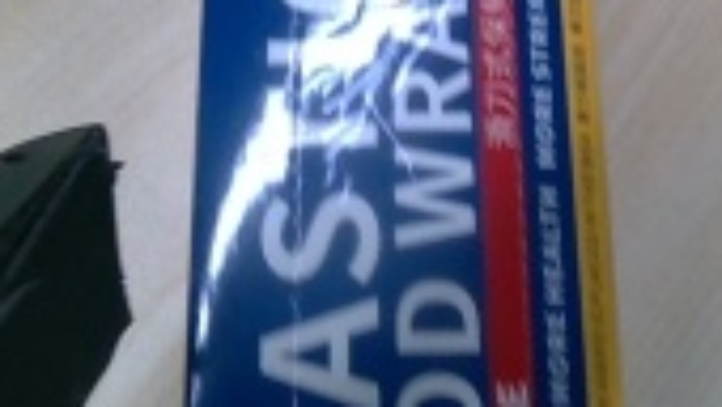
Input: closer one? the point at x=61, y=235 / the point at x=562, y=400
Output: The point at x=61, y=235.
Input: how far is the point at x=61, y=235 from the point at x=53, y=370 in real life
Output: Around 1.2 centimeters.
Input: The point at x=651, y=379 from the point at x=562, y=400, distance?
Output: Around 6.6 centimeters.
Input: Now determine: the point at x=664, y=298 or the point at x=53, y=370, which is farther from the camera?
Output: The point at x=664, y=298.
Input: Work out how far the point at x=651, y=379 is from the camera's viewpoint.
Output: Around 16.6 centimeters.
Input: Give the depth of the point at x=715, y=320 relative to the camera.
Output: Around 16.9 centimeters.
Input: Calculate the distance from the point at x=664, y=298 to the point at x=205, y=366.
Output: Around 9.6 centimeters.
Input: Give me the range from the camera to the point at x=205, y=366.
Output: Around 10.6 centimeters.
